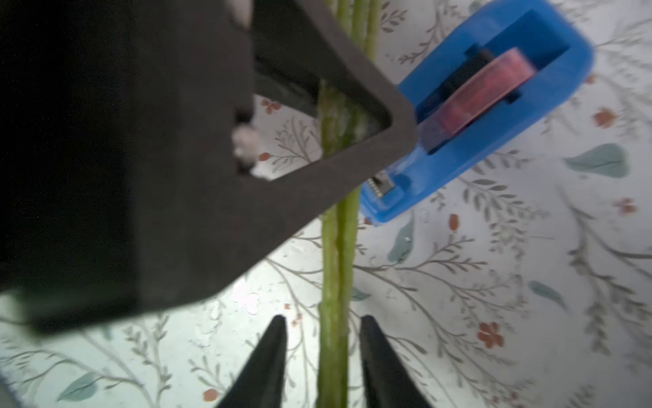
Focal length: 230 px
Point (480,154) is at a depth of 0.103 m.
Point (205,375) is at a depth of 0.149 m.
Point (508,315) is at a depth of 0.132 m.
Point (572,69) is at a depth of 0.095 m.
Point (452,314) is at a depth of 0.135 m.
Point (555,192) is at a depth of 0.135 m.
